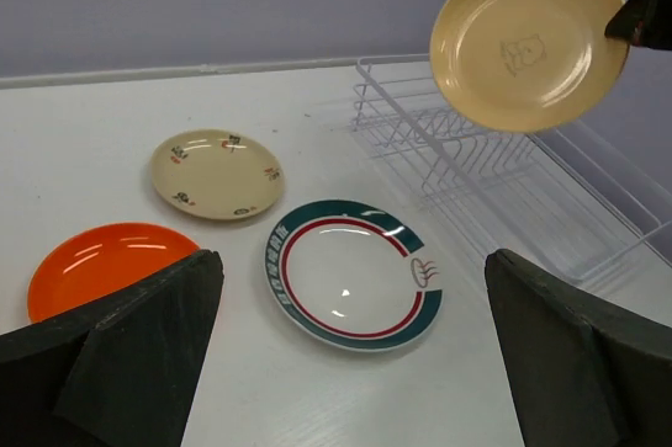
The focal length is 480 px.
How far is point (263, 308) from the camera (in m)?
0.472
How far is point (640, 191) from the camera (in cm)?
80.8
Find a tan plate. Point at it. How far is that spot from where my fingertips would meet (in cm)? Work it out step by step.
Where the fingertips would meet: at (353, 255), depth ~ 14.9 cm
Tan plate: at (523, 57), depth ~ 50.3 cm
Ahead = object depth - fingertip depth = 50.3 - 14.9 = 35.4 cm
Right of the fingertips ~ 16.4 cm
Down from the fingertips ~ -16.9 cm
Total distance = sqrt(ahead**2 + right**2 + down**2) = sqrt(35.4**2 + 16.4**2 + (-16.9)**2) = 42.5 cm
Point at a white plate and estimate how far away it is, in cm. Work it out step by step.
Location: (350, 272)
Edge pixels: (272, 235), (434, 316)
Span in pixels = sqrt((434 - 272)**2 + (316 - 235)**2) = 181 px
Real span ~ 19.3 cm
Distance from the camera = focal length * real span / span in pixels = 480 * 19.3 / 181 = 51.2 cm
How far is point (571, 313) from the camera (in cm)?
9.0
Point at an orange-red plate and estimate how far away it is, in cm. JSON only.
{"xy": [106, 257], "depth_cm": 44.9}
